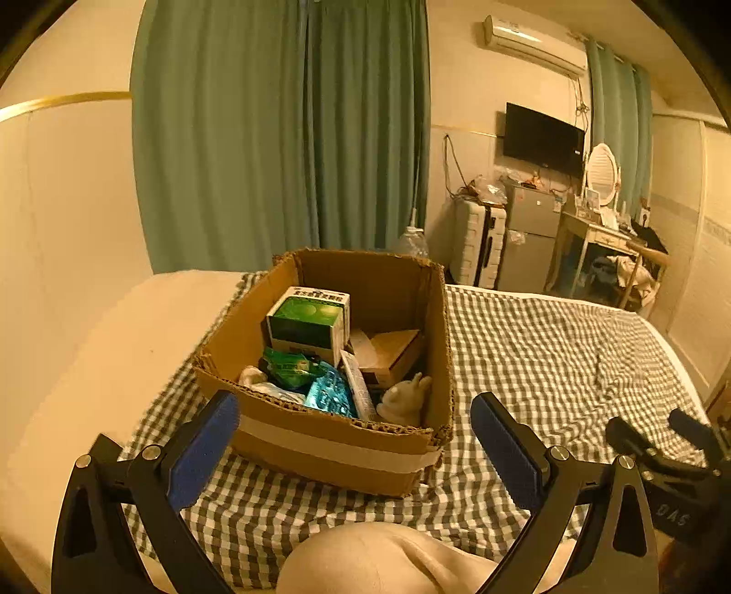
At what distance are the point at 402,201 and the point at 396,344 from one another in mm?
1920

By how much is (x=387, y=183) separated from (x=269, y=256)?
1078 millimetres

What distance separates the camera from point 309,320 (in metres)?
0.331

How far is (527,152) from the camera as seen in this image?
1547mm

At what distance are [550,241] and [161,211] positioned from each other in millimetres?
2167

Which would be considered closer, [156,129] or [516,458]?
[516,458]

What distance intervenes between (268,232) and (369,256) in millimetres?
1232

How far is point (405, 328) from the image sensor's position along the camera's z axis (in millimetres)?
448

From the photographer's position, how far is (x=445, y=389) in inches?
8.27

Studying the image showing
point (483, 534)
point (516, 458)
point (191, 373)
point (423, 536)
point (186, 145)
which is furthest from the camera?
point (186, 145)

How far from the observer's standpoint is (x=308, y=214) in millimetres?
2112

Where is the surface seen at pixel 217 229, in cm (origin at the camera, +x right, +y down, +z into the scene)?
(-55.0, -32.9, 99.4)

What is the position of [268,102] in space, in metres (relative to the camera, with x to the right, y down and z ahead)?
(-0.503, -1.212, 1.236)

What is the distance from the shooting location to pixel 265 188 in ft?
4.505

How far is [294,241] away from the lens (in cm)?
202.3

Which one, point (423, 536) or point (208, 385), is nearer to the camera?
point (423, 536)

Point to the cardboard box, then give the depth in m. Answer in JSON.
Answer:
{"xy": [329, 450], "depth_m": 0.202}

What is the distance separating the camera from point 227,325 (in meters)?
0.282
